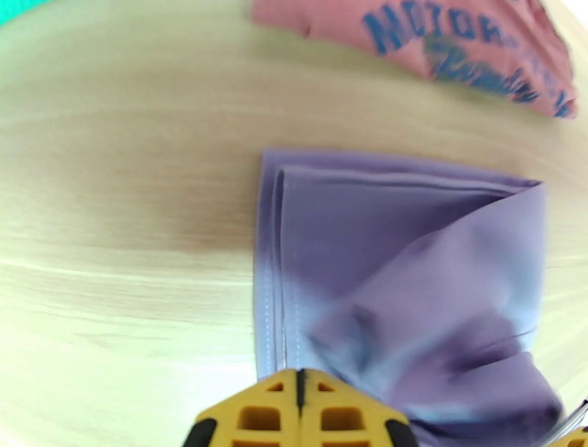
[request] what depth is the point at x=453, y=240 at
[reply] roughly 16.8 cm
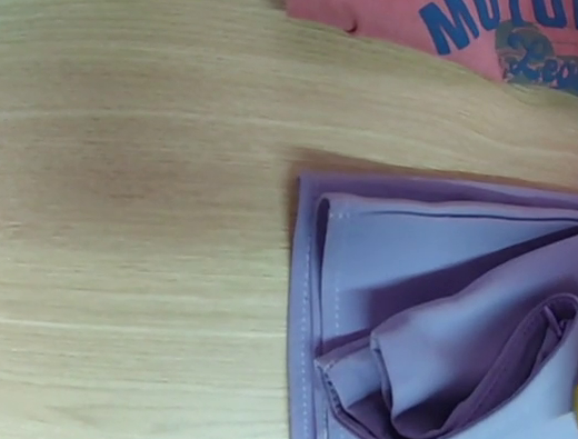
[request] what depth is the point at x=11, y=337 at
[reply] roughly 17.3 cm
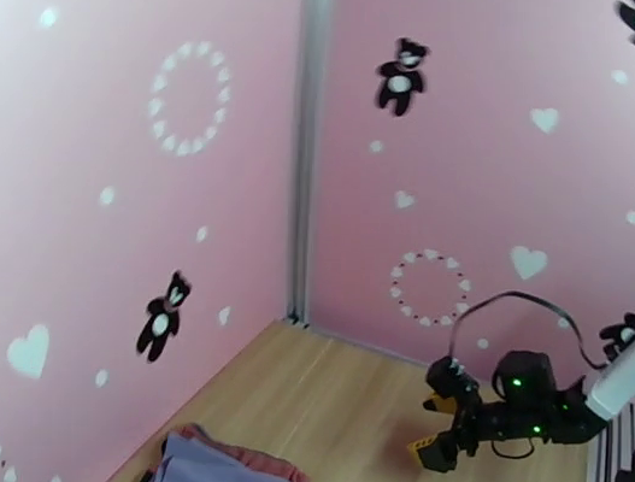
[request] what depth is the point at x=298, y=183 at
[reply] roughly 104.5 cm
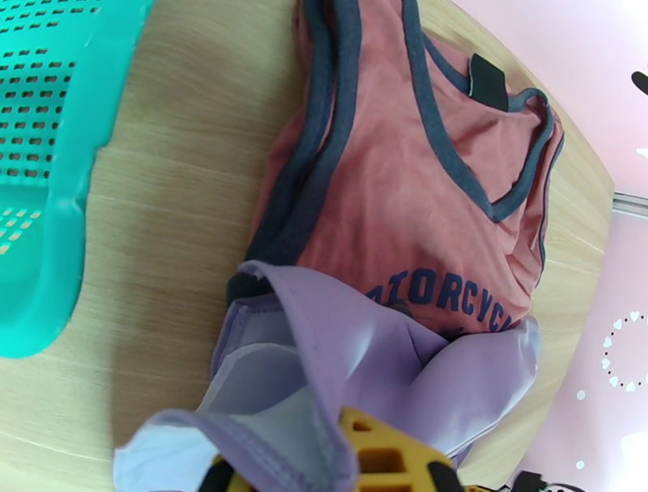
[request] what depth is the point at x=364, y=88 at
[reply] roughly 17.3 cm
